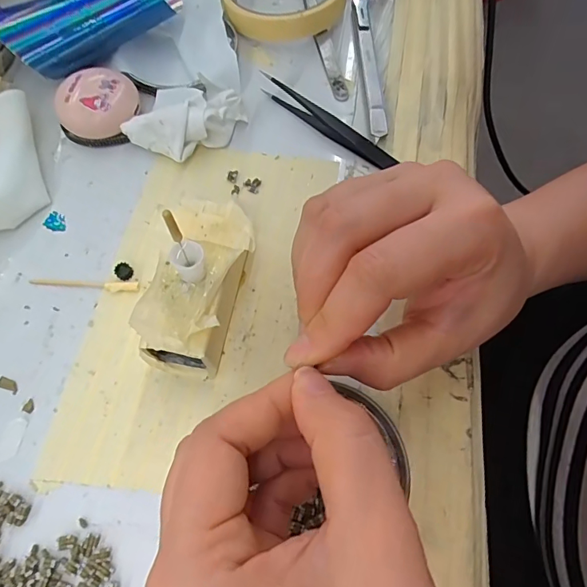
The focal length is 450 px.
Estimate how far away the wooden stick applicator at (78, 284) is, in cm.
23.8
